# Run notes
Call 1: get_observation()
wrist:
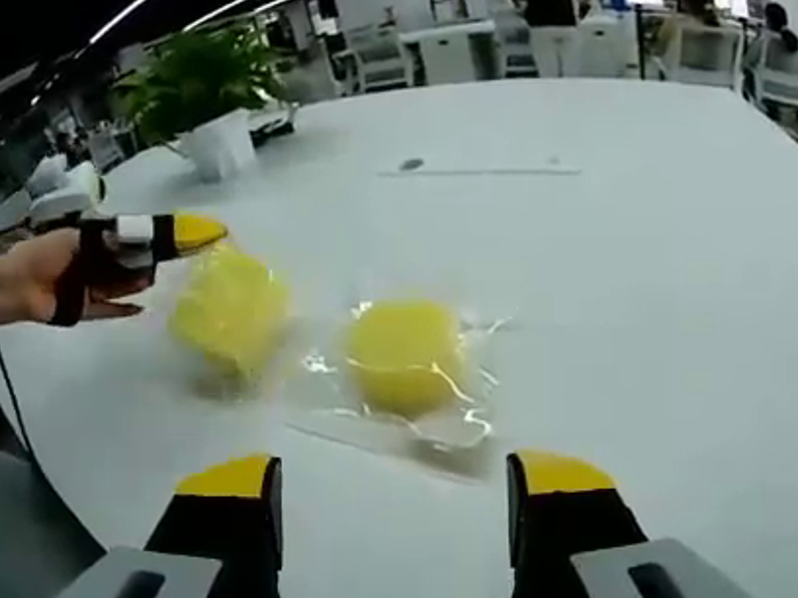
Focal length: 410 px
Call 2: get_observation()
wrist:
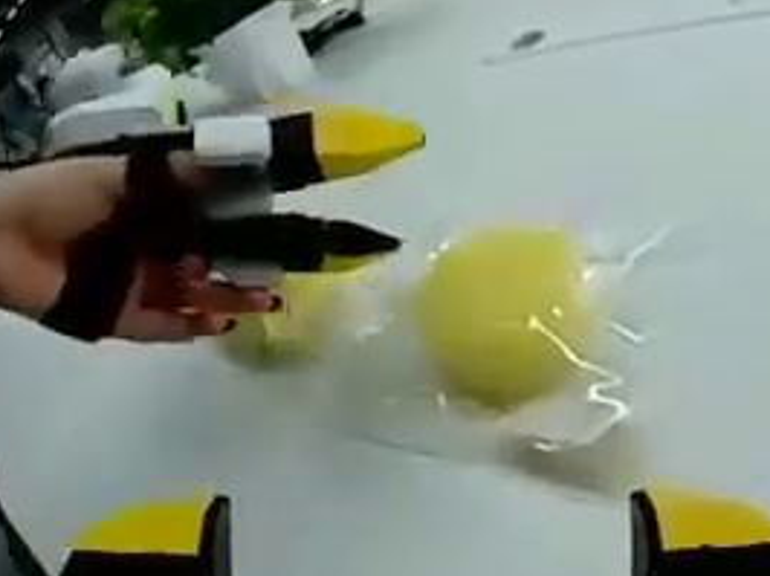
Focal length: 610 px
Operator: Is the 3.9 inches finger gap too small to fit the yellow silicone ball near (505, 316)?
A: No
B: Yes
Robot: A
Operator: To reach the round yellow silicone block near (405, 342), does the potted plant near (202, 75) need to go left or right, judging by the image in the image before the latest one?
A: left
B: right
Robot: B
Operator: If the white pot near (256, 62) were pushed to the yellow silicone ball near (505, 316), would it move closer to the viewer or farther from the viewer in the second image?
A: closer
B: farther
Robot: A
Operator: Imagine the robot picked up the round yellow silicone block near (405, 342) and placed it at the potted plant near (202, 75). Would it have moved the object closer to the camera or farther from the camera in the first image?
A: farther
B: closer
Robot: A
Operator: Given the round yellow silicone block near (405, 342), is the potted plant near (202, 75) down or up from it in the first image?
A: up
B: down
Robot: A
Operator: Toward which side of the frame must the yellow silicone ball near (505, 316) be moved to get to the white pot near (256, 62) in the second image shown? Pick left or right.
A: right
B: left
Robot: B
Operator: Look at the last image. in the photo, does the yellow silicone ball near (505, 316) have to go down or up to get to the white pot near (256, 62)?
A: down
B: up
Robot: B
